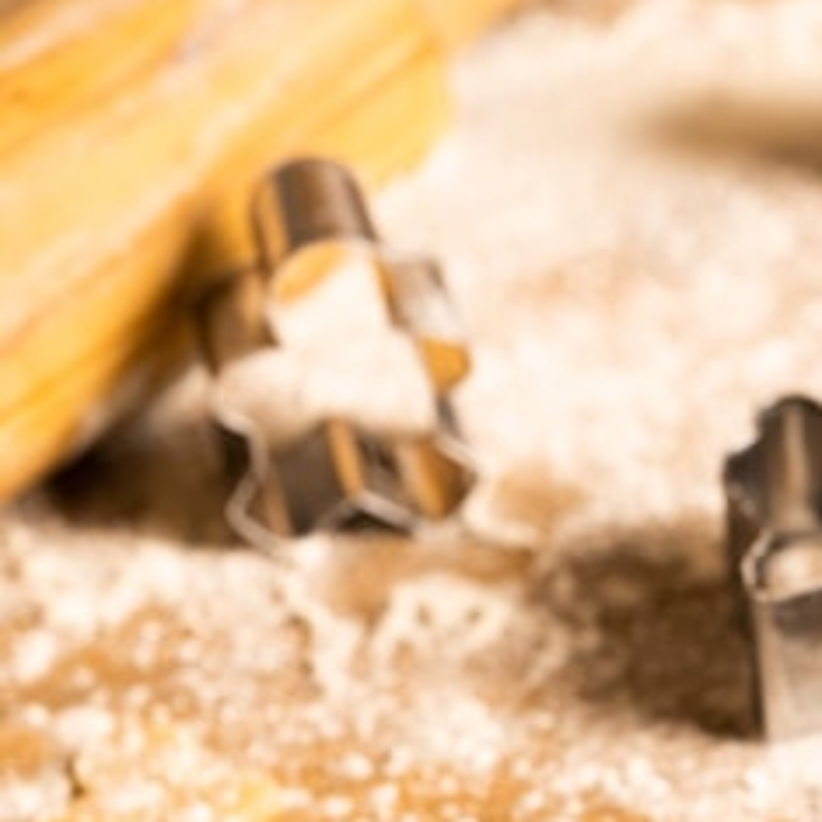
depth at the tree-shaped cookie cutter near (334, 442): 0.702 m
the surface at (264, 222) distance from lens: 0.690 m
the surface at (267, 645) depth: 0.671 m
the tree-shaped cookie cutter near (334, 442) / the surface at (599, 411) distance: 0.045 m
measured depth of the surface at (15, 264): 0.679 m
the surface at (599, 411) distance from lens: 0.713 m
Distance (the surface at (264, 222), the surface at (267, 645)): 0.071 m
